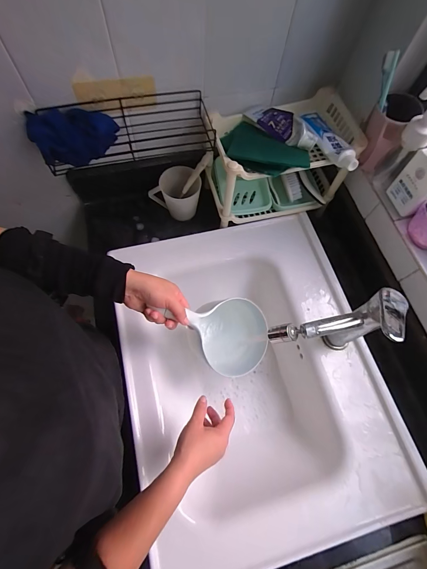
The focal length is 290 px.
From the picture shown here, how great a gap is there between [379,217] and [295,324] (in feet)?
1.07

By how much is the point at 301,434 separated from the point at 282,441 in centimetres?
4.4

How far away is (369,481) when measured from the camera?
0.49 m

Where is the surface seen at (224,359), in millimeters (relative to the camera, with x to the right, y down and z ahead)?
(21, 154, 583)

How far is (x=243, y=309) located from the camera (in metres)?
0.58

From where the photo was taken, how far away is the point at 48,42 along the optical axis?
418 mm

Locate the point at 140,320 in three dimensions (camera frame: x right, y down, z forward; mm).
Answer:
(-140, 69, 546)

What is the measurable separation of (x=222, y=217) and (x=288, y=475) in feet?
1.75

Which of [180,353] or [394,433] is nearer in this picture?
[394,433]

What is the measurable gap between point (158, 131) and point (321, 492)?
2.424 feet

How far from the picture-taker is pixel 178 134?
612 mm

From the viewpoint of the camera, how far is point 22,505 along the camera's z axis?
19.7cm

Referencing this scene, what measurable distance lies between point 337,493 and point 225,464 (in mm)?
210

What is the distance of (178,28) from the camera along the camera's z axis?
1.783ft

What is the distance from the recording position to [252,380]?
66.1 centimetres

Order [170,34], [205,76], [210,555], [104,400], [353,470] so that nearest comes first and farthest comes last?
[104,400]
[210,555]
[353,470]
[170,34]
[205,76]

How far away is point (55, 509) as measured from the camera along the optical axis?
0.22m

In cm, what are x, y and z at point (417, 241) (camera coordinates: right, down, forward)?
(37.1, -7.7, 52.0)

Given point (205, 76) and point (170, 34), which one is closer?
point (170, 34)

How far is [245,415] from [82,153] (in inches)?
24.33

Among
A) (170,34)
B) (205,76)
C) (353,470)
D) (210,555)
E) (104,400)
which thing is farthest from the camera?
(205,76)

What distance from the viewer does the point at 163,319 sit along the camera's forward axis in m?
0.44

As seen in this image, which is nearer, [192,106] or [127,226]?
[192,106]
